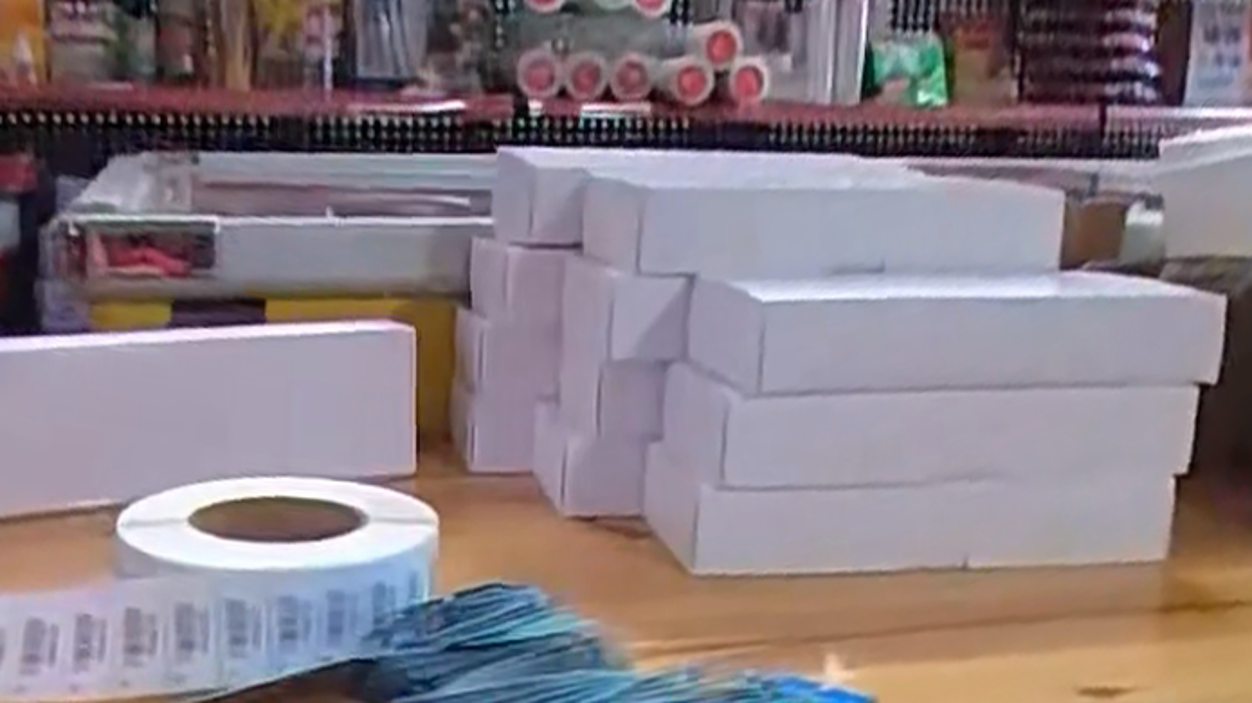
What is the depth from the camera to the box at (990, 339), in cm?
74.6
